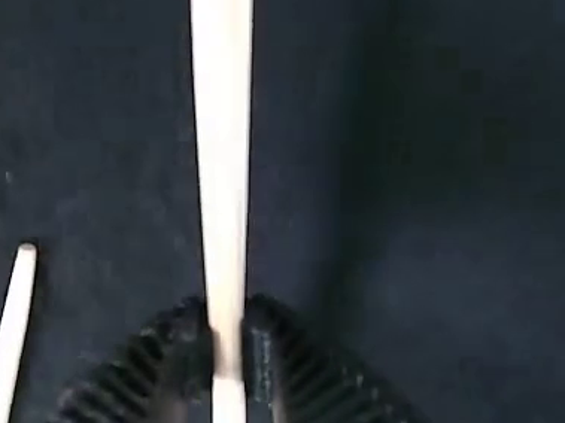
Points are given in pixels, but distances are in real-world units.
- What is the Euclidean distance between the spot at pixel (x=434, y=115) and the spot at pixel (x=361, y=213)? Tell me briefly.
- 0.027 metres or so.
- how far the spot at pixel (x=479, y=97) from the spot at pixel (x=374, y=94)
Tell me briefly.
- Roughly 0.022 metres in a straight line.
- So how far is the spot at pixel (x=352, y=161) from the spot at pixel (x=515, y=39)? Answer in a sentence.
- I'd say 0.042 metres.
- Need depth of the spot at pixel (x=479, y=97) from the camera. Tell me briefly.
- About 0.147 metres from the camera.
- Is the spot at pixel (x=352, y=161) at less than 0.37 metres from the camera? Reply YES or NO.
- YES
